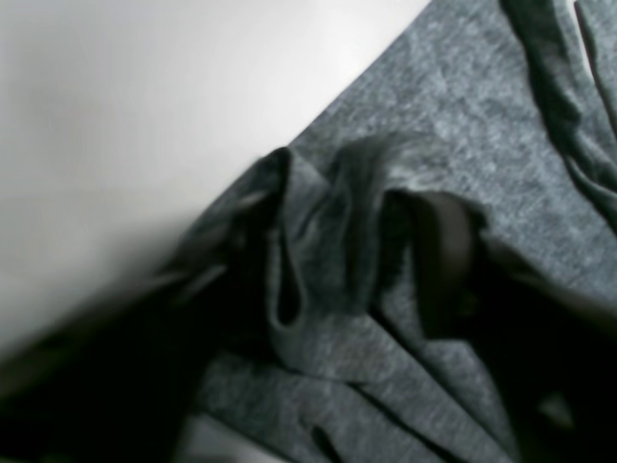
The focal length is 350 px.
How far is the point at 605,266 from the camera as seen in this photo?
0.22m

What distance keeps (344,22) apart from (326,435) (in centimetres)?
17.5

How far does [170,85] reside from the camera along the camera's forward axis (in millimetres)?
126

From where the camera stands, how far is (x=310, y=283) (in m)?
0.13

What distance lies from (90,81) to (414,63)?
0.13m

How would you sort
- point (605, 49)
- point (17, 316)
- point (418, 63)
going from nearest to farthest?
point (17, 316), point (418, 63), point (605, 49)

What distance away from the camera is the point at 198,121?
0.426 ft

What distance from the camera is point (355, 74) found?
0.495 ft

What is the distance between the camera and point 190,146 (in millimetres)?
130

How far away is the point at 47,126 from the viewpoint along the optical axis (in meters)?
0.12

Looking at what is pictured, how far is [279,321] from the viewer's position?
5.05 inches

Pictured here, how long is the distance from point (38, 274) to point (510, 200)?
0.725 feet

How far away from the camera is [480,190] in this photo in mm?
187

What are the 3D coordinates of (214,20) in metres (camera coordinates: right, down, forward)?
(-0.033, -0.075, 0.129)

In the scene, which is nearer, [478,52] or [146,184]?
[146,184]

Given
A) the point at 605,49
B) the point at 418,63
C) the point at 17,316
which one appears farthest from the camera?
the point at 605,49

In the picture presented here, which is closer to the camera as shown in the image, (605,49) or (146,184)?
(146,184)

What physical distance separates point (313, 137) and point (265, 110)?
0.02 meters

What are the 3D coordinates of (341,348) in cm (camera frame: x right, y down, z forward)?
(1.4, 4.7, 13.9)

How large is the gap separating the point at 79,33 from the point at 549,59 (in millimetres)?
233

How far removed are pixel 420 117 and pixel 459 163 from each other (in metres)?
0.03

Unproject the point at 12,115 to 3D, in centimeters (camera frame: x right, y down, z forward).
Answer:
(-8.5, -3.4, 11.2)

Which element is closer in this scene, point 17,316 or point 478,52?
point 17,316
